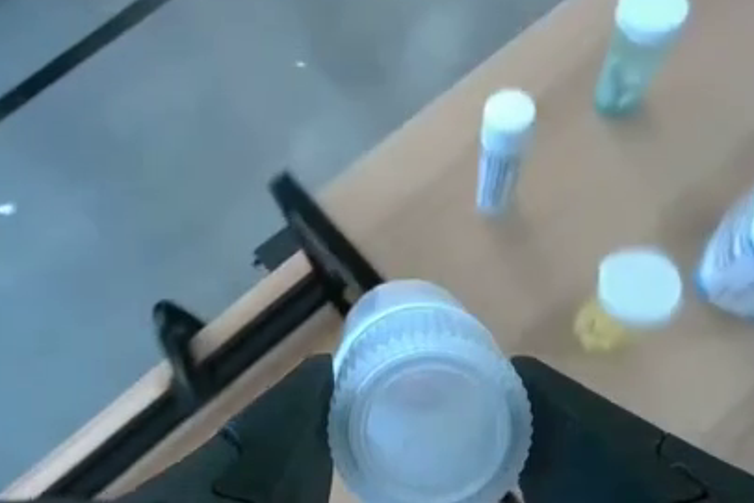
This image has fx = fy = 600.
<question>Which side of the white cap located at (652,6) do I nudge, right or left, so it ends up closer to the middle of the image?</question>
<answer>right</answer>
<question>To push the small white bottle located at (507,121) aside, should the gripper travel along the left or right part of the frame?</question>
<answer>right</answer>
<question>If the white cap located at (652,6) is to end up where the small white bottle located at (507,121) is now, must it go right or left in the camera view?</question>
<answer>left</answer>
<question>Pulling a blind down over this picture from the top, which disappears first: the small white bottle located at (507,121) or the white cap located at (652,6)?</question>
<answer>the white cap</answer>
